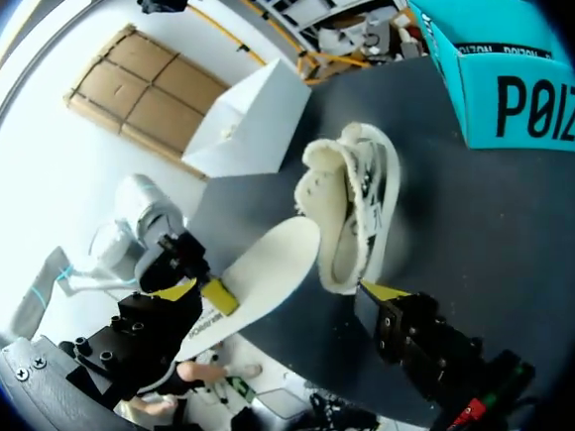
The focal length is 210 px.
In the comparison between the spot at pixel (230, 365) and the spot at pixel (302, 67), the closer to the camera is the spot at pixel (230, 365).
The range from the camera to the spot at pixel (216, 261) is 512 mm.
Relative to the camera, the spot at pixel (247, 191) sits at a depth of 540 mm.
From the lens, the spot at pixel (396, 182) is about 265 mm away.
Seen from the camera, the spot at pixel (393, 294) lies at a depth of 76 mm.
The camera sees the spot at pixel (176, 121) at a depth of 1230 mm.
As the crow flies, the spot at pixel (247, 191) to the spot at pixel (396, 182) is 377 mm.
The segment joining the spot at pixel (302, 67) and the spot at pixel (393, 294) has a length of 2403 mm.
